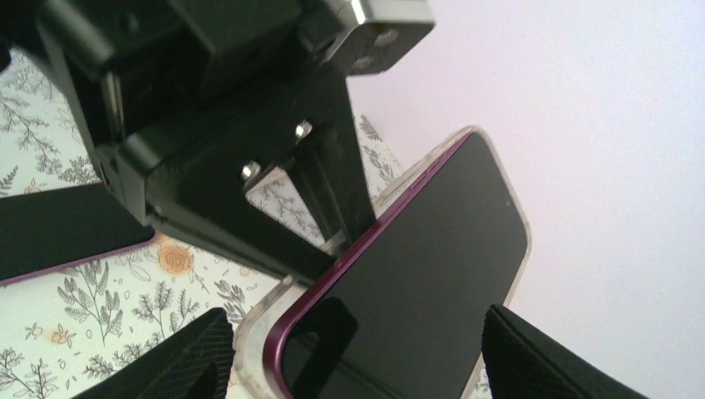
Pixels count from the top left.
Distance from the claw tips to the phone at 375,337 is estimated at 12 millimeters.
